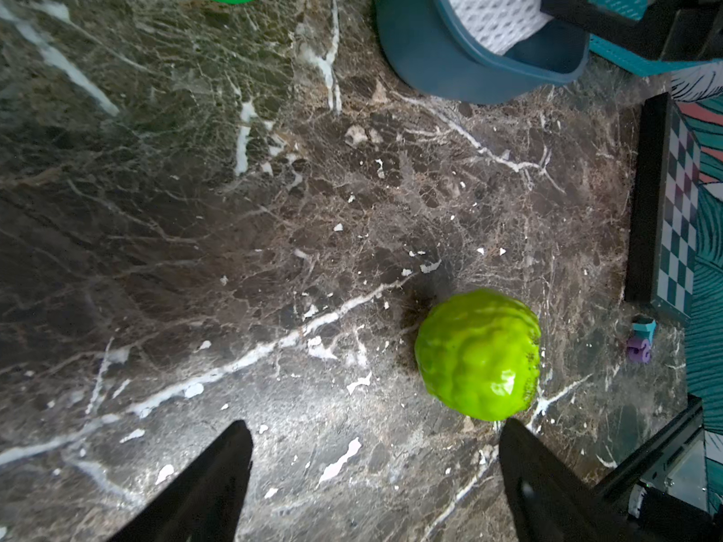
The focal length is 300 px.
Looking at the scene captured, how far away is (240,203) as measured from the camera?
16.4cm

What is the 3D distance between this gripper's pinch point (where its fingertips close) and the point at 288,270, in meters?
0.104

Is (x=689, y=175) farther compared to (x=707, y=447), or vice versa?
(x=707, y=447)

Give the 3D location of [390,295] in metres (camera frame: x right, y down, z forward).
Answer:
(0.020, 0.015, 0.210)

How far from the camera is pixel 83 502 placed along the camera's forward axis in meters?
0.135

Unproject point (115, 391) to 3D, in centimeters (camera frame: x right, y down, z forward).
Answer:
(-10.8, 5.0, 14.0)

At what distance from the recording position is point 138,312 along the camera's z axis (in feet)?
0.472

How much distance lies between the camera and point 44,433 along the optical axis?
0.129m

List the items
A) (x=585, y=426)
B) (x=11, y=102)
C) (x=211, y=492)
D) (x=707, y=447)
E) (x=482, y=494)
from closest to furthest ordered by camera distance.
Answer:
(x=211, y=492) → (x=11, y=102) → (x=482, y=494) → (x=585, y=426) → (x=707, y=447)

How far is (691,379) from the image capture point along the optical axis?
534 millimetres

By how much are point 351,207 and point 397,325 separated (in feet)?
0.268

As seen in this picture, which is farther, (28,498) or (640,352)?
(640,352)

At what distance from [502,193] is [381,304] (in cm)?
15.6

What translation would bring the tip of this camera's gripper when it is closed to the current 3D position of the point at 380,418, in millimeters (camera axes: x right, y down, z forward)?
(9, 44, 109)

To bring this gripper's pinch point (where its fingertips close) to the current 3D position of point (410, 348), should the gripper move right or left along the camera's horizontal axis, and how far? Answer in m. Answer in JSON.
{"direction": "right", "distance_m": 0.032}

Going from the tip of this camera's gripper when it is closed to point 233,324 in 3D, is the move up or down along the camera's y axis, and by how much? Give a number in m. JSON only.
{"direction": "up", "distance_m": 0.022}

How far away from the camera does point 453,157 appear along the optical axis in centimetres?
23.9

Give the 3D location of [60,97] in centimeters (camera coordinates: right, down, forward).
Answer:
(-12.6, -6.8, 13.0)

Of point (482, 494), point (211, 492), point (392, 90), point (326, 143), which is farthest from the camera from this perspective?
point (482, 494)

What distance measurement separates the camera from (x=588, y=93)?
0.346m

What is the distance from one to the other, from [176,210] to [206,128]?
42 millimetres

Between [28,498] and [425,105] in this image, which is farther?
[425,105]

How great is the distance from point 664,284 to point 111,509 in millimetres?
561

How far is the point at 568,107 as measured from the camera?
32.5 cm

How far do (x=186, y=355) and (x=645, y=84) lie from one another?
65.0cm

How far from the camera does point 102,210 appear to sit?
0.137 metres

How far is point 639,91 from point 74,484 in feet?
2.231
